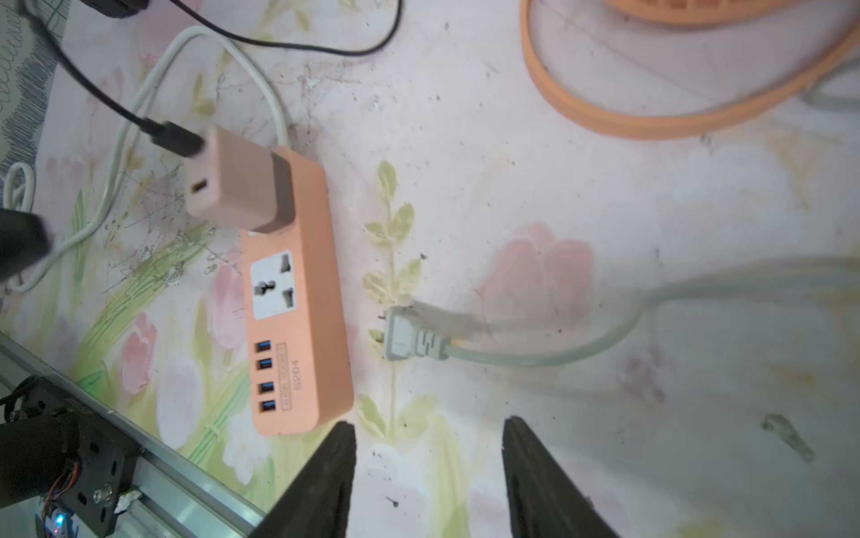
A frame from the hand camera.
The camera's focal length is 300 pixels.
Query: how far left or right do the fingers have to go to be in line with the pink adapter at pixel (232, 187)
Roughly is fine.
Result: Left 96mm.
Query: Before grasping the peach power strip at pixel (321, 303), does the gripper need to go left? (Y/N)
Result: Y.
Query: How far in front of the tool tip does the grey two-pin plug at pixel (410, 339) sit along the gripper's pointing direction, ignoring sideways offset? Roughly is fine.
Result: 61mm.
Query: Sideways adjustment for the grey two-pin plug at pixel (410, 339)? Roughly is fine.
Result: Left 9mm.
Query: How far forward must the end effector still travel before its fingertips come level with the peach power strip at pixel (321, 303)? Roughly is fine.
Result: 88mm.
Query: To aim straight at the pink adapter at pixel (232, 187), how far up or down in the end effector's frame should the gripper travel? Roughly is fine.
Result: Up 53mm.
